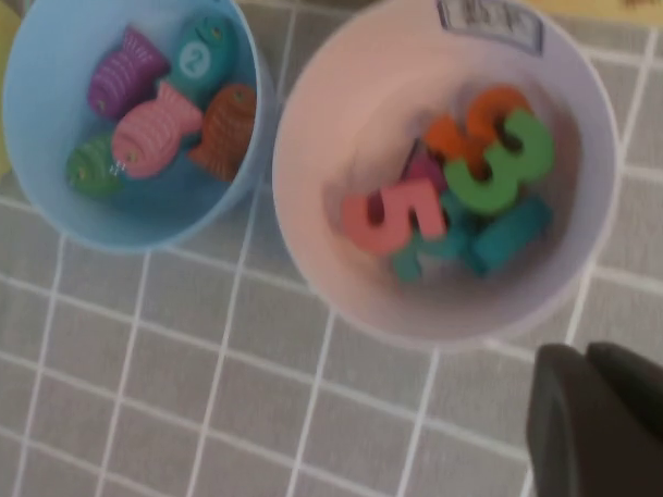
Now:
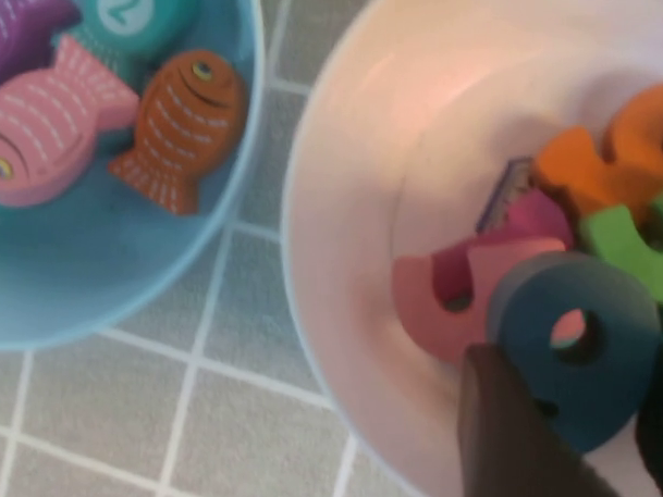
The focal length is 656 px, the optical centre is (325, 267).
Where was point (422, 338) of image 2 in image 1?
[359, 241]
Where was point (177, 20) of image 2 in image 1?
[223, 68]
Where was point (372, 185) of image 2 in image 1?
[333, 156]
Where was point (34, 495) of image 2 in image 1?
[150, 358]
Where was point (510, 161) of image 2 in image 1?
[416, 138]
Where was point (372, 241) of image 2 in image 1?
[336, 190]
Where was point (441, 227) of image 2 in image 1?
[378, 180]
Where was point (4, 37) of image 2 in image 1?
[128, 84]
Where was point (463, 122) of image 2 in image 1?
[387, 117]
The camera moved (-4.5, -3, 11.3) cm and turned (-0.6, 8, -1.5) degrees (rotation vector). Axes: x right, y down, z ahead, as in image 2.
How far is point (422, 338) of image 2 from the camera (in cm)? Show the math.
Same point in image 1: (359, 241)
Lens distortion: small
Without the rotation = (359, 241) rotated by (0.6, -8, 1.5) degrees = (268, 234)
Parallax in x = 268 - 422 = -154 px
Pixels from centre = 268 - 325 = -57 px
Depth = (focal length · move right - pixels from centre · move ahead) / parallax = (656 · (-4.5) - (-57) · 11.3) / (-154) = (-2952 - (-644.1)) / (-154) = -2307.9 / (-154) = 15.0 cm
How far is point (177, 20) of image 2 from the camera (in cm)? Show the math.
Same point in image 1: (223, 68)
Lens distortion: small
Without the rotation = (223, 68) rotated by (0.6, -8, 1.5) degrees = (132, 50)
Parallax in x = 132 - 177 = -45 px
Pixels from centre = 132 - 325 = -193 px
Depth = (focal length · move right - pixels from centre · move ahead) / parallax = (656 · (-4.5) - (-193) · 11.3) / (-45) = (-2952 - (-2180.9)) / (-45) = -771.1 / (-45) = 17.1 cm
